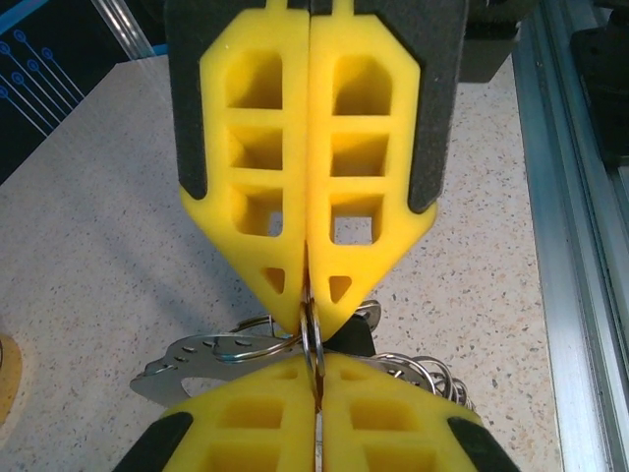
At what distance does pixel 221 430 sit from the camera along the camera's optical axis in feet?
0.201

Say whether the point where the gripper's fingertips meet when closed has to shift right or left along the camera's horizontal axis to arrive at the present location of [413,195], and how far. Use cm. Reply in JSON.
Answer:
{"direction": "right", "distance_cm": 1.7}

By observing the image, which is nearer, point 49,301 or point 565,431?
point 565,431

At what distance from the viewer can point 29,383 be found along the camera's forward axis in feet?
1.069

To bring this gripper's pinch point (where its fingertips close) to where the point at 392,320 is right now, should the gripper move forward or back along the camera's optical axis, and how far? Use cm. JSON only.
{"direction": "forward", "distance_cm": 17.9}

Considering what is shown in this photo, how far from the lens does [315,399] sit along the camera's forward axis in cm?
7.2

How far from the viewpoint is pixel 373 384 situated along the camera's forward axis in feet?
0.244

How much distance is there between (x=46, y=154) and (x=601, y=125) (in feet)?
2.350

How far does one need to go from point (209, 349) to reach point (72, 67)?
0.766 meters

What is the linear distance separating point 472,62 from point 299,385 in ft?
0.323

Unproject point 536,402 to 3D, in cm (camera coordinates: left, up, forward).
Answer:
(-12.7, -9.6, 21.7)

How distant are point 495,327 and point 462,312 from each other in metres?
0.023

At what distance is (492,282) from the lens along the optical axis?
26.8 centimetres

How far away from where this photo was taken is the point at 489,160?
33.7 centimetres

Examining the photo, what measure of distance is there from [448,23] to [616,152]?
0.323 meters

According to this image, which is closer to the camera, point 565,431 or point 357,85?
point 357,85

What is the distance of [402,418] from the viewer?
70mm

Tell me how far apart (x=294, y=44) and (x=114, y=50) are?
856mm

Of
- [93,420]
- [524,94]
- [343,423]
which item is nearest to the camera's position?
[343,423]

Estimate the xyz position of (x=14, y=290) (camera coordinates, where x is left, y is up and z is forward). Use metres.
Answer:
(0.324, -0.059, 0.409)

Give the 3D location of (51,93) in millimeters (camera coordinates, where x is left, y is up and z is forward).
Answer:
(445, 240, 641)

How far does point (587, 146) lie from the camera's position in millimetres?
320

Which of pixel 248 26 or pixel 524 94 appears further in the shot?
pixel 524 94

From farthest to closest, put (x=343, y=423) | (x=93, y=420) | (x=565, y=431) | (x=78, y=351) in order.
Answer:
(x=78, y=351) > (x=93, y=420) > (x=565, y=431) > (x=343, y=423)

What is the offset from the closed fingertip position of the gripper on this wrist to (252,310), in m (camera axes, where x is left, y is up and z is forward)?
(0.052, -0.026, 0.217)

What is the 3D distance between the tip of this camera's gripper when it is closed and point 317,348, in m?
0.018

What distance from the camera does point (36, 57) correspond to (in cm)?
61.7
